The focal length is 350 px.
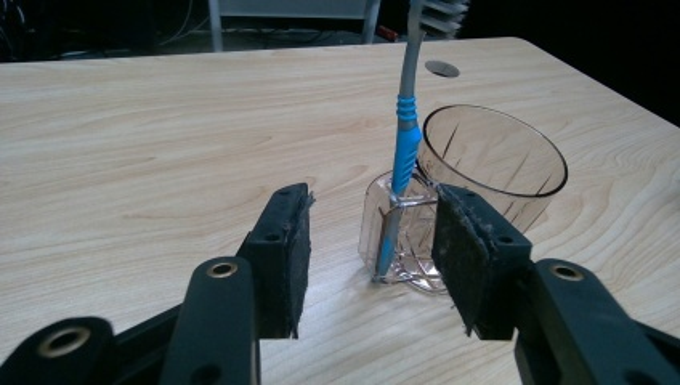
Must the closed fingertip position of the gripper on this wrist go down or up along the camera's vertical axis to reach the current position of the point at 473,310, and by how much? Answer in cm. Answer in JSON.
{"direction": "down", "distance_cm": 1.9}

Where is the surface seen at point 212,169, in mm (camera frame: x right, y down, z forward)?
(-103, -19, 281)

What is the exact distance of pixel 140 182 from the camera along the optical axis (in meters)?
0.26

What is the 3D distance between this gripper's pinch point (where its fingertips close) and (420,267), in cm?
12.0

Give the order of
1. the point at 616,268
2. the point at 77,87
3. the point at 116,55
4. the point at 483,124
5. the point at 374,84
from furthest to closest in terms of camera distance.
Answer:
the point at 116,55 → the point at 374,84 → the point at 77,87 → the point at 616,268 → the point at 483,124

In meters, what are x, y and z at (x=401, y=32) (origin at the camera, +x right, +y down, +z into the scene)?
(0.400, -1.043, 2.261)

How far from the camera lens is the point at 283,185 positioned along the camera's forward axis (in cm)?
28.0

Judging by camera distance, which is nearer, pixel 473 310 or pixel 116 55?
pixel 473 310

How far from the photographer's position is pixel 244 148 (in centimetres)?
30.4

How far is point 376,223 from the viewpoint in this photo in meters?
0.18

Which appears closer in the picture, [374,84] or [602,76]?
[374,84]

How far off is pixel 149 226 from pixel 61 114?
157mm

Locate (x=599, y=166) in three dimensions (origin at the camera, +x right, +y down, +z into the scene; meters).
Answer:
(0.277, -0.029, 0.370)

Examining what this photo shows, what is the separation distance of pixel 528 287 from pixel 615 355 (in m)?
0.02

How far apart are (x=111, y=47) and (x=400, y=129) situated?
1.86m

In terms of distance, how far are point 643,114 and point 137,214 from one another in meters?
0.62

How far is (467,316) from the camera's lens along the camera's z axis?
0.267 ft

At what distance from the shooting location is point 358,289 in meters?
0.23

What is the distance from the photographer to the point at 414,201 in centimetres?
16.7

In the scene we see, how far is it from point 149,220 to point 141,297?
58mm

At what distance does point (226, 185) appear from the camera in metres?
0.27

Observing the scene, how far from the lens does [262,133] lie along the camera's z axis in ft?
1.05

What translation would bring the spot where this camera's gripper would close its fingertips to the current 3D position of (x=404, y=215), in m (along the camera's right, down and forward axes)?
(0.022, 0.004, 0.059)

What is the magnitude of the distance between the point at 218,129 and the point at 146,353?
28.2 cm

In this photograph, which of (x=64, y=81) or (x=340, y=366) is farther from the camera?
(x=64, y=81)

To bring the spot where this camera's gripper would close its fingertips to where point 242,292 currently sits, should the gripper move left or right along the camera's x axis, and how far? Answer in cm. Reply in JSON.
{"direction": "left", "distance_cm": 2.7}

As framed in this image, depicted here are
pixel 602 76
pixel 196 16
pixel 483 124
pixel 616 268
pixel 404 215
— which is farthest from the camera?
pixel 196 16
